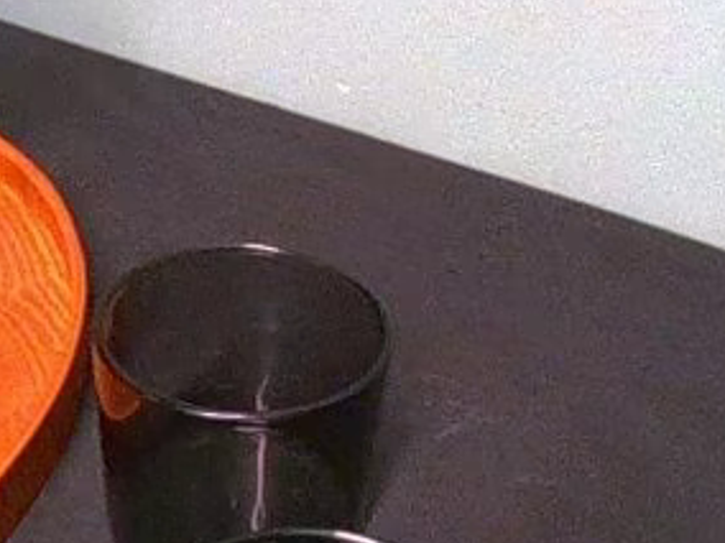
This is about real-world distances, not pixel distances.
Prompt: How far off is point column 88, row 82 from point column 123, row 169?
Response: 8.6 cm

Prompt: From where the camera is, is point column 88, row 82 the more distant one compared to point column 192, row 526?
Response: yes

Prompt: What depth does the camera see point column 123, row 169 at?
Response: 39.8 cm

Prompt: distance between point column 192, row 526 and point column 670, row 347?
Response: 18.1 cm

